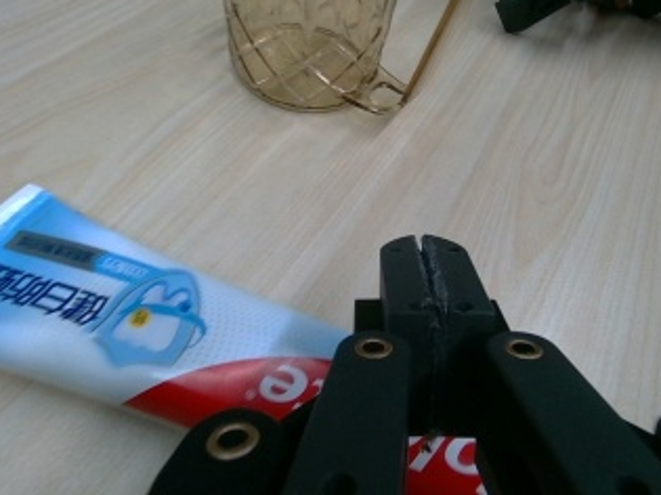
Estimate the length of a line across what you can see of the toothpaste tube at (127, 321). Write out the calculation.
True size ≈ 4.2 cm
Opposite edges: (94, 394), (159, 253)
Size in pixels = √((159 − 94)² + (394 − 253)²) = 155 px
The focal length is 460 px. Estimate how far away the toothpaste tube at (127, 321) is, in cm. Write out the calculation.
Distance from the camera = focal length × true size / size in pixels = 460 × 4.2 / 155 = 12.5 cm
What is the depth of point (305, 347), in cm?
12.3
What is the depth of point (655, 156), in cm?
24.9
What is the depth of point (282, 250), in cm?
17.1
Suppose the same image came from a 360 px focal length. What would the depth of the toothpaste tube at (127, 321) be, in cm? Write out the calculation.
Distance from the camera = focal length × true size / size in pixels = 360 × 4.2 / 155 = 9.8 cm
